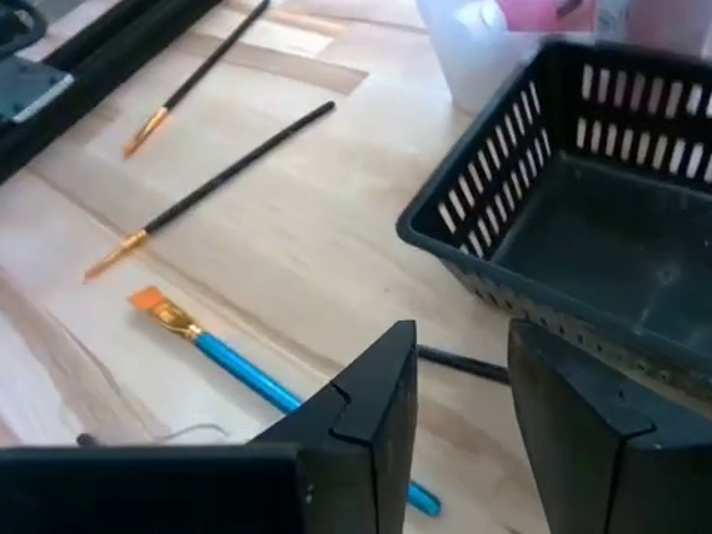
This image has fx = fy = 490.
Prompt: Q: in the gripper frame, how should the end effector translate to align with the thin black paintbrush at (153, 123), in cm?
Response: It needs 20.5 cm left and 3.2 cm up.

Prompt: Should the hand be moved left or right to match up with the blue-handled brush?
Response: It's left for the blue-handled brush.

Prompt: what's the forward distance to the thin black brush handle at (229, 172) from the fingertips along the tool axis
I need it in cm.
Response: The thin black brush handle at (229, 172): 19.5 cm.

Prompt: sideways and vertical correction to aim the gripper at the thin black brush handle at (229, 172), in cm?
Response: Roughly 13.0 cm left and 0.8 cm up.

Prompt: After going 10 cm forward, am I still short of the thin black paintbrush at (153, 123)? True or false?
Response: true

